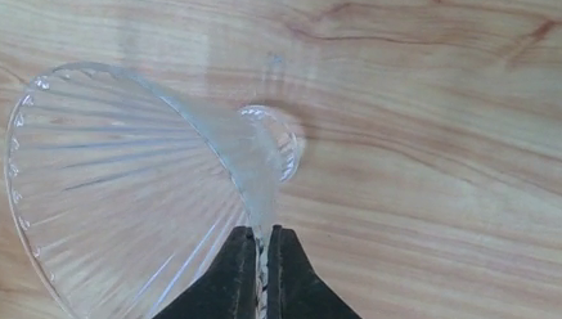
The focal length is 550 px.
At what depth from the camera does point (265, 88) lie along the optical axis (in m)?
0.21

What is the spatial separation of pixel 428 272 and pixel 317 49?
96 mm

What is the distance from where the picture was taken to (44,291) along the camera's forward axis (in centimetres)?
30.2

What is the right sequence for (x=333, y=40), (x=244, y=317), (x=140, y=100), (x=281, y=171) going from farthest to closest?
(x=281, y=171) > (x=333, y=40) > (x=140, y=100) > (x=244, y=317)

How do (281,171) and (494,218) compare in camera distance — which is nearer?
(494,218)

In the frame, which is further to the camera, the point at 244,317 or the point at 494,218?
the point at 494,218

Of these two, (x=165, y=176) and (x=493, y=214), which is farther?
(x=493, y=214)

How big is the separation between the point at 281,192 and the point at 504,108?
8.9 cm

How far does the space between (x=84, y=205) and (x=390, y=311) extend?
0.428 ft

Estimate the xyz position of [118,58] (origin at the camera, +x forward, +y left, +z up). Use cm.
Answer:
(22.9, 6.8, 4.2)

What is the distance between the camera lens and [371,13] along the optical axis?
0.616ft

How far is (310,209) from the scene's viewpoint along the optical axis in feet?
0.73

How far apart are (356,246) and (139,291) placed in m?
0.09

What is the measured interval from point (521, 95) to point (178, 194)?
0.12 m

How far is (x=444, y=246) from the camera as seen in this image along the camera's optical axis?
0.687 feet

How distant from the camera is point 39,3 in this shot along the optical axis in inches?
9.16

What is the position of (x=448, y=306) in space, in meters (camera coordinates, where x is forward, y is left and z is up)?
(0.218, -0.066, -0.058)

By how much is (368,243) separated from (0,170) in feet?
0.62

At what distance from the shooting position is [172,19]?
0.21 m

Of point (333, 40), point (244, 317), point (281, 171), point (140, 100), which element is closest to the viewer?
point (244, 317)

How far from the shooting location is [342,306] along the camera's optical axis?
8.9 centimetres

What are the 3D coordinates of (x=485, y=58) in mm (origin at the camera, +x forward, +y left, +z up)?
(181, -66, 32)

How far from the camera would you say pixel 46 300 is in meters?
0.30
